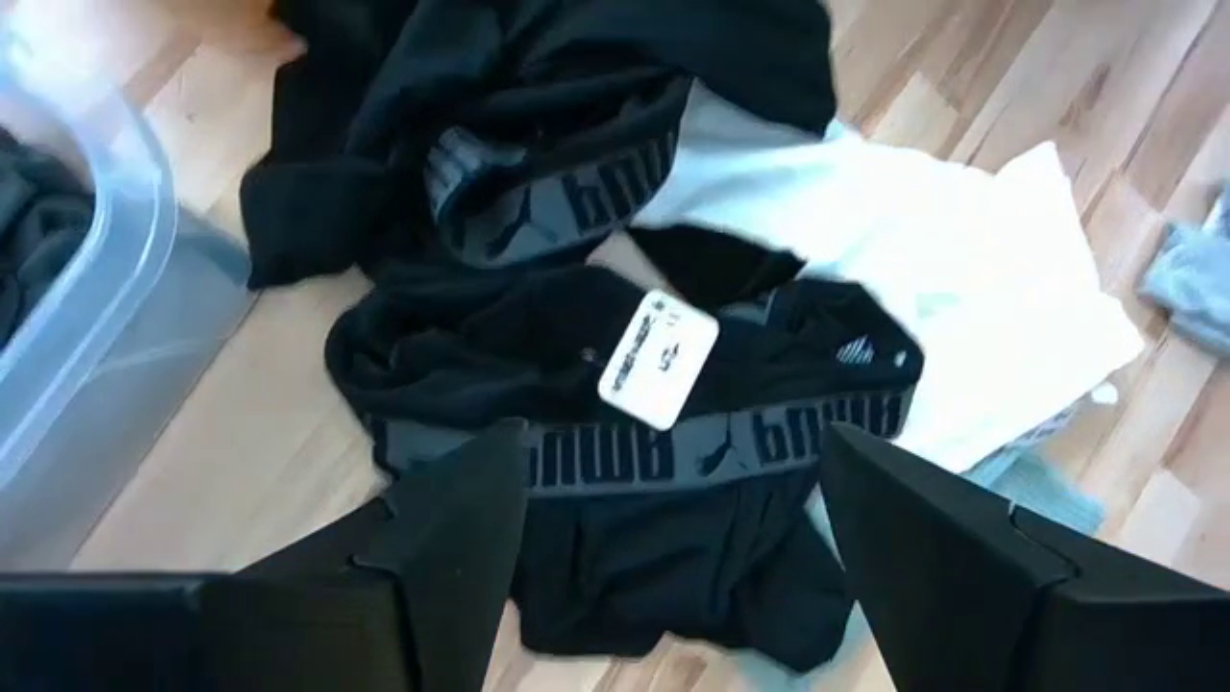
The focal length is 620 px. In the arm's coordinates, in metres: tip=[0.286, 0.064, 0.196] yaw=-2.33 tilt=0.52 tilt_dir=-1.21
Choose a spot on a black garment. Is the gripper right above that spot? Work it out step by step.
Black garment: at (627, 427)
Spot straight below the gripper: (555, 438)
Error right in the picture ≈ 0.029 m
Error up in the picture ≈ 0.004 m
Picture right, in the arm's axes = (cos(yaw), sin(yaw)) = (cos(-2.33), sin(-2.33)) = (-0.688, -0.725)
Picture up, in the arm's axes = (-sin(yaw), cos(yaw)) = (0.725, -0.688)
Move = error right × picture right + error up × picture up = 0.029 × (-0.688, -0.725) + 0.004 × (0.725, -0.688) = (-0.017, -0.024) m
Target = tip + move = (0.286, 0.064) + (-0.017, -0.024) = (0.269, 0.040) m
Length of the move = √((-0.017)² + (-0.024)²) = 0.029 m
Lined up (within 0.02 m)? 0.029 ≥ 0.02, so no
